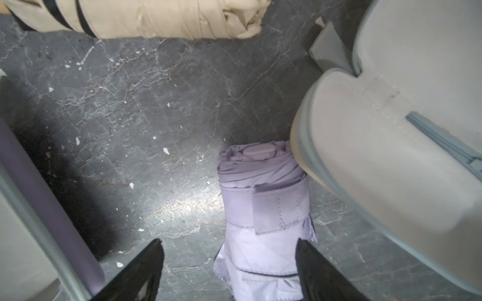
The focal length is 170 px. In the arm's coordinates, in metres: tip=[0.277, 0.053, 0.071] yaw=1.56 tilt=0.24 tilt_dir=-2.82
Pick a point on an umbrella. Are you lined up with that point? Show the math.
Umbrella: pixel (263, 202)
Spot straight below the gripper: (236, 214)
Error right in the picture: about 0.018 m
Error up in the picture: about 0.012 m
Picture right, in the arm's axes = (cos(yaw), sin(yaw)) = (cos(1.56), sin(1.56)) = (0.011, 1.000)
Picture up, in the arm's axes = (-sin(yaw), cos(yaw)) = (-1.000, 0.011)
Move = error right * picture right + error up * picture up = 0.018 * (0.011, 1.000) + 0.012 * (-1.000, 0.011) = (-0.012, 0.018) m
Target = tip + move = (0.277, 0.053) + (-0.012, 0.018) = (0.265, 0.071) m
Length of the move = sqrt((-0.012)^2 + 0.018^2) = 0.022 m
Lined up (within 0.02 m)? 0.022 >= 0.02, so no
